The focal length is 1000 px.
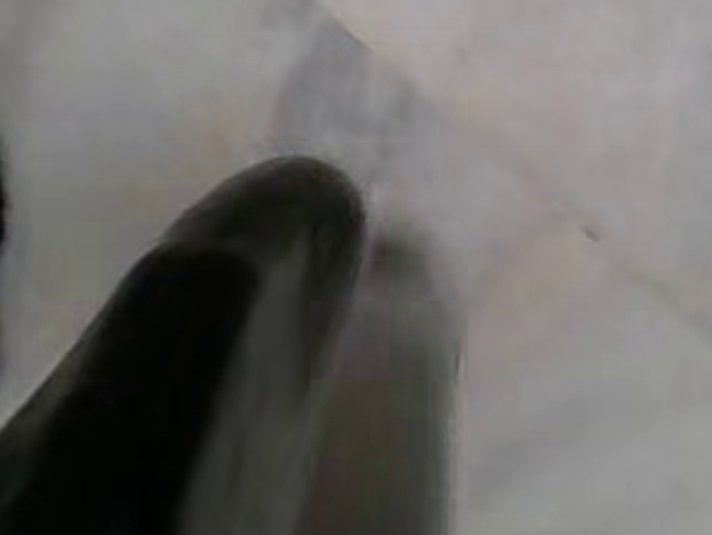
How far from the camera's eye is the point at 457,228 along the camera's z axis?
2.112ft

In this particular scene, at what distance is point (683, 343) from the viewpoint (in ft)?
2.127

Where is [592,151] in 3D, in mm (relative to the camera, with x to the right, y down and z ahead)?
(153, -74, 629)

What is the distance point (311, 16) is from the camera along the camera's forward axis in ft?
2.058

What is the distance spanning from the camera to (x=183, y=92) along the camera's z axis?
2.104 ft

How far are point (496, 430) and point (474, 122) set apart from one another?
20.3cm

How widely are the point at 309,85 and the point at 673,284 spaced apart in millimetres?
270

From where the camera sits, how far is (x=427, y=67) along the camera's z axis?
0.627 meters

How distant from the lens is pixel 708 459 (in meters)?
0.662

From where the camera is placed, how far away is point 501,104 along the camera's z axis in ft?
2.059

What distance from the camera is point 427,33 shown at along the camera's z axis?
2.047 ft

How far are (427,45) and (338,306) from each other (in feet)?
1.784

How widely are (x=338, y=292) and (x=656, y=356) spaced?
0.586m

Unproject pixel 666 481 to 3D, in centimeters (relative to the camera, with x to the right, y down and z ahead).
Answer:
(20.9, 14.4, 66.7)

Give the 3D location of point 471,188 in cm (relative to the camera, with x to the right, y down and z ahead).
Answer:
(7.5, -5.0, 63.9)

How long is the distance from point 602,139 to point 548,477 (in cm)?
22.7

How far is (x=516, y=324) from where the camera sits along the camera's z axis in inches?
25.70

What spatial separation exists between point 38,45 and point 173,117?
9.5 centimetres
